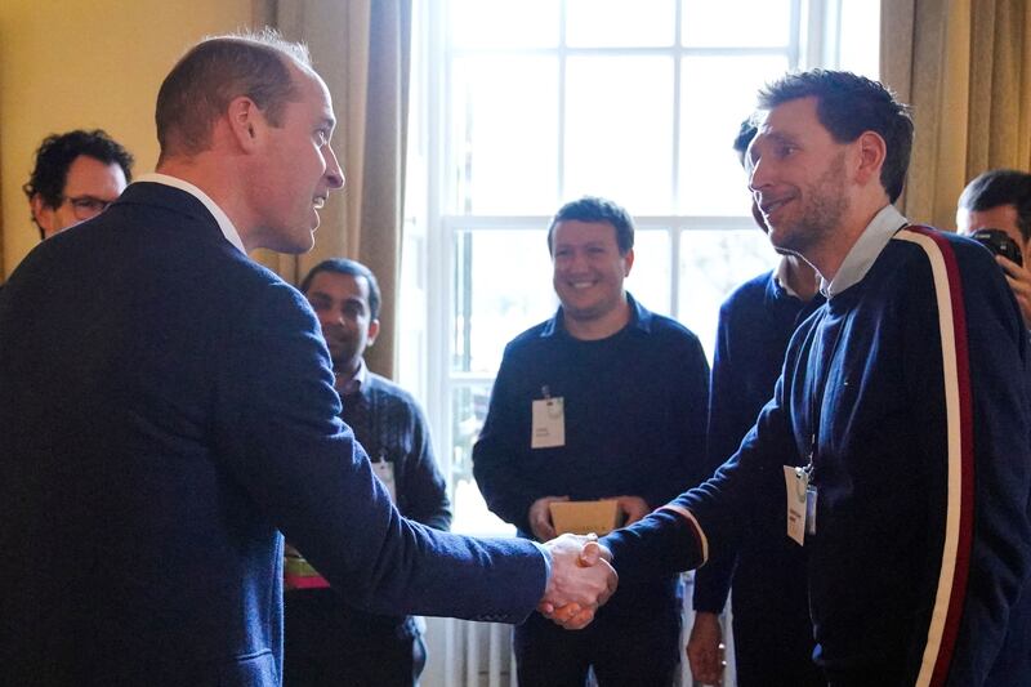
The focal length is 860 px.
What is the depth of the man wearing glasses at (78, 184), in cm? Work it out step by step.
Edge pixels: (28, 201), (131, 154)
True size ≈ 30.6 cm
Size in pixels = sqrt((131 - 28)^2 + (201 - 154)^2) = 113 px
Depth = focal length * true size / size in pixels = 860 * 30.6 / 113 = 232.9 cm
